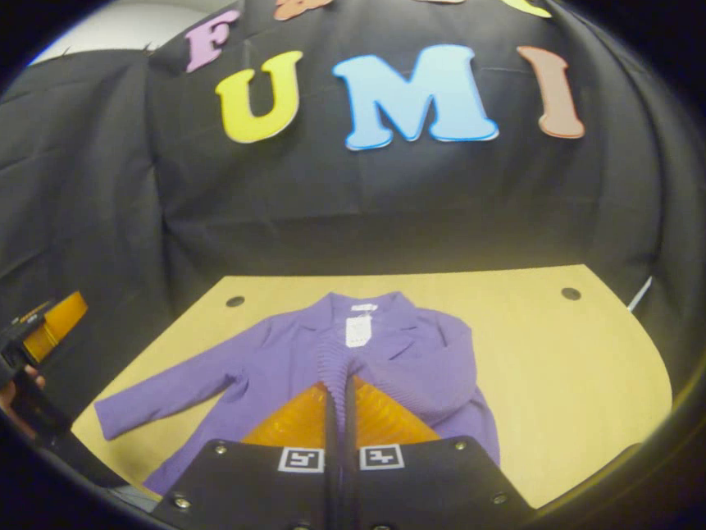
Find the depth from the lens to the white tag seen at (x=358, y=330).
0.476 meters.
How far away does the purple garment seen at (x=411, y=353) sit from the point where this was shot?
0.401 meters.
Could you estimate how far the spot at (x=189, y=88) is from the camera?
0.563 meters.
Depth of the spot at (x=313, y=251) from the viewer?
0.731 meters.
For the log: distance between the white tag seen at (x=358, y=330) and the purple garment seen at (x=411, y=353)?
0.116 meters.
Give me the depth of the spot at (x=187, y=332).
0.509 meters.
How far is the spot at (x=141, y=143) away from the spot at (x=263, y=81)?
0.584 meters.
